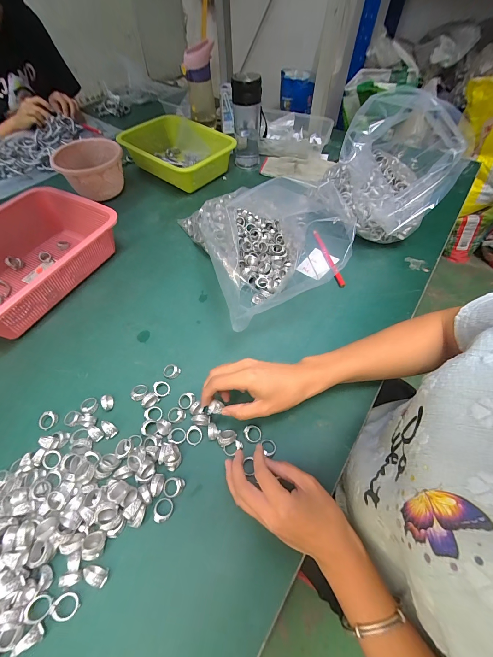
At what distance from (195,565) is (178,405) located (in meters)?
0.173

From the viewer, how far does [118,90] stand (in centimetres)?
107.4

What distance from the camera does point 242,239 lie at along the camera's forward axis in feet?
1.698

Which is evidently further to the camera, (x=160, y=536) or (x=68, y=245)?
(x=68, y=245)

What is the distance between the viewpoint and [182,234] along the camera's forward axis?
0.598 m

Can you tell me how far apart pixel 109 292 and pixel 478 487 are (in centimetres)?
54.6

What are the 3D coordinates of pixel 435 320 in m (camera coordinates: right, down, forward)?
(0.241, -0.010, 0.352)

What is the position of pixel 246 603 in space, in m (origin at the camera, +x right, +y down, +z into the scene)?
(0.000, 0.272, 0.272)

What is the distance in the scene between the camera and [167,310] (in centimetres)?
48.9

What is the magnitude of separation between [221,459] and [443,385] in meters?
0.255

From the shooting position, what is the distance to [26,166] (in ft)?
2.455

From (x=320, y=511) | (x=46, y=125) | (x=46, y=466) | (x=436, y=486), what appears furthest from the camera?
(x=46, y=125)

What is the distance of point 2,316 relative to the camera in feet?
1.336

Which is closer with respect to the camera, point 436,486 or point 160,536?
point 436,486

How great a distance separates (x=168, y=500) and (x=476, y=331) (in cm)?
39.2

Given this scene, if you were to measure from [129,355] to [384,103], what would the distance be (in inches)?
21.30

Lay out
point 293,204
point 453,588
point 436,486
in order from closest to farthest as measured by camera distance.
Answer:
point 453,588
point 436,486
point 293,204

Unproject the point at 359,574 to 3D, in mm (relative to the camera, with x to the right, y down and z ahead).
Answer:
(104, 227, 254)

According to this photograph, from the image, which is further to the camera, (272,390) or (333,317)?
(333,317)

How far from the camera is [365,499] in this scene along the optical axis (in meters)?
0.263

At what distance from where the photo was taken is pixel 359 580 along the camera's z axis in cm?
25.3

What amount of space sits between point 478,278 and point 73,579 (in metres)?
1.977

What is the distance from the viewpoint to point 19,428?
0.372m
